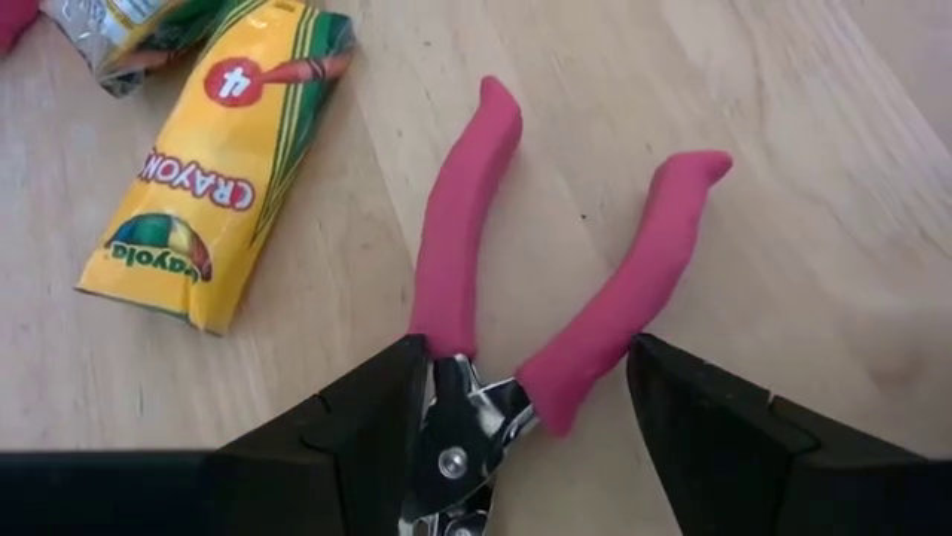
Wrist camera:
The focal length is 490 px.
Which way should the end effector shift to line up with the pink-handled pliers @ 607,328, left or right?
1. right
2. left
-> 1
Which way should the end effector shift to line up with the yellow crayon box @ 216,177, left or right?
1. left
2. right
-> 1
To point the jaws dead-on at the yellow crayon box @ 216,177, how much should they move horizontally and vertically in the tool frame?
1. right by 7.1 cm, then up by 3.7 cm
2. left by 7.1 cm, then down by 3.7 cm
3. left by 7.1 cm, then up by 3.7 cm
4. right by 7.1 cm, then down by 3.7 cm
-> 3
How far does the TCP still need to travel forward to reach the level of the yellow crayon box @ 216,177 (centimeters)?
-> 1.4 cm
